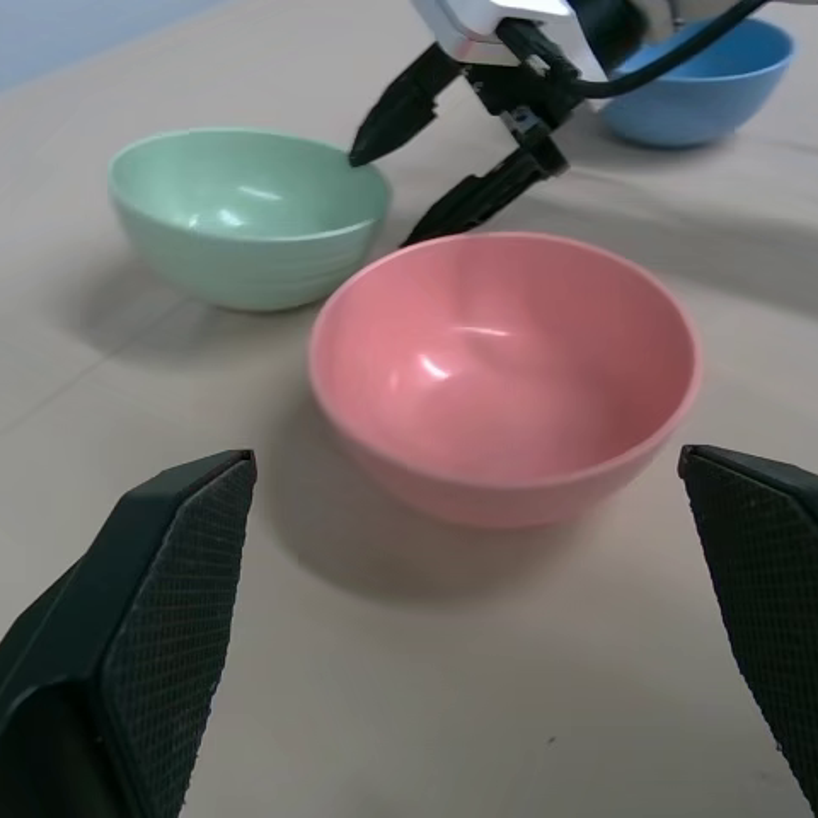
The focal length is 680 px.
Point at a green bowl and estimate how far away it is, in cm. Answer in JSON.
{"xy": [254, 220], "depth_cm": 36.3}
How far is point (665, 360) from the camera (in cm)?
24.3
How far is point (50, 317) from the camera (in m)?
0.357
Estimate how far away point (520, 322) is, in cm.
29.0
